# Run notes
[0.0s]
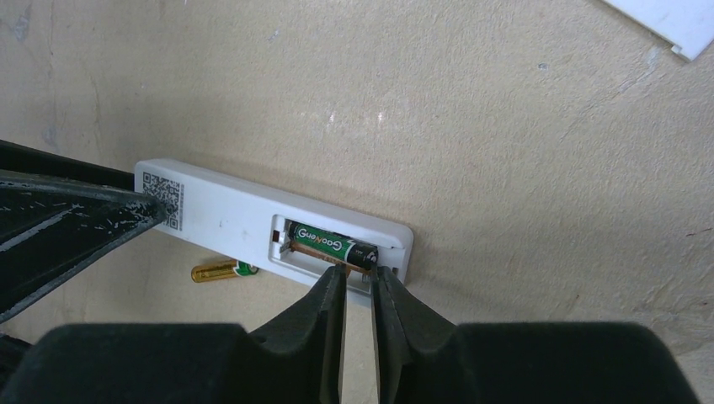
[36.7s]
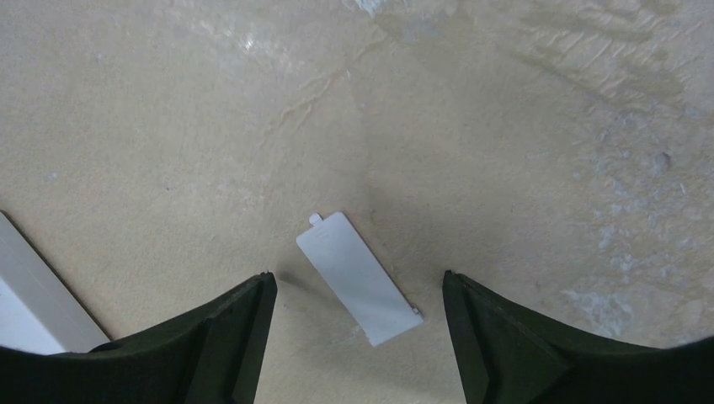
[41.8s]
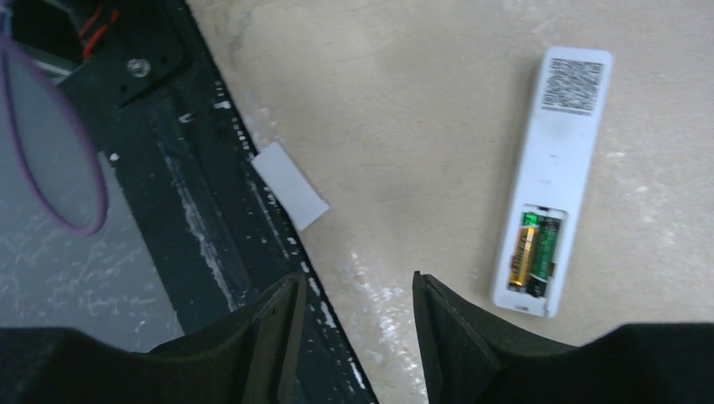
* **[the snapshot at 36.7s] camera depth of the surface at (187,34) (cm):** 13.3
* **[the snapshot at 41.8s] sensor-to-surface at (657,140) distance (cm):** 20.5
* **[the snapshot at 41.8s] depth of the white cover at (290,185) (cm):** 25.3
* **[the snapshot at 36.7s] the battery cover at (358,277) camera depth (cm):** 15.6
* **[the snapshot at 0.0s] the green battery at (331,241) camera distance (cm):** 15.6
